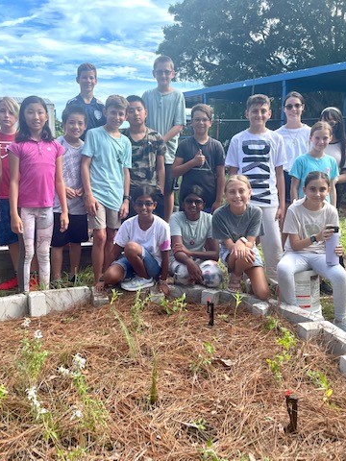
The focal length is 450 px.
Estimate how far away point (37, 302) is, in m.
3.346
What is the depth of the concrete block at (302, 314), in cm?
319.9
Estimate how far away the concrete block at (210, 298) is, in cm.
356.2
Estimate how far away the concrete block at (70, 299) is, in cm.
348.6
